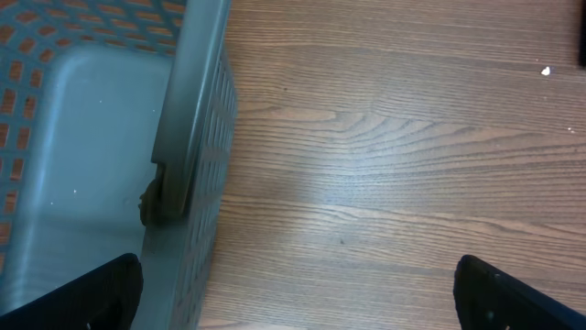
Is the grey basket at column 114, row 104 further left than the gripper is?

yes

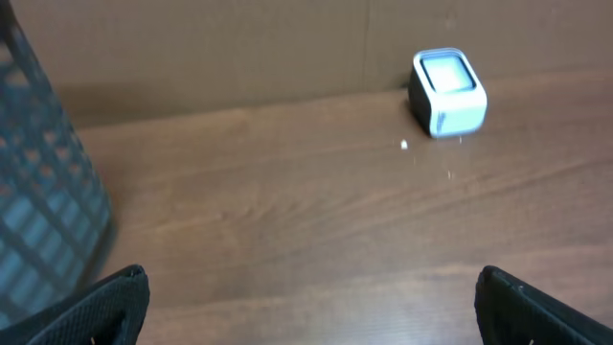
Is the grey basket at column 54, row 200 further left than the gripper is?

yes

